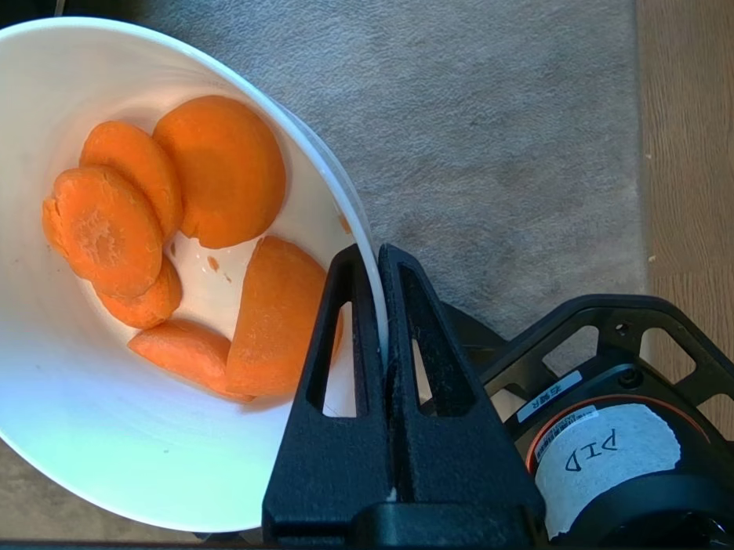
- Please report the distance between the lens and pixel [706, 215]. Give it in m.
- It's 0.793 metres away.
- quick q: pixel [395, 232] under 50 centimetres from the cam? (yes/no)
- No
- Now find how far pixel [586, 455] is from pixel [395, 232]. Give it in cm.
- That's roughly 58.1 centimetres.
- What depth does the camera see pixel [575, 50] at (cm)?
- Somewhere near 69.5 centimetres.
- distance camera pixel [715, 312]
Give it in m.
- Depth: 0.851 metres.
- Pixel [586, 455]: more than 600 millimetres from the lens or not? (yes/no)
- No
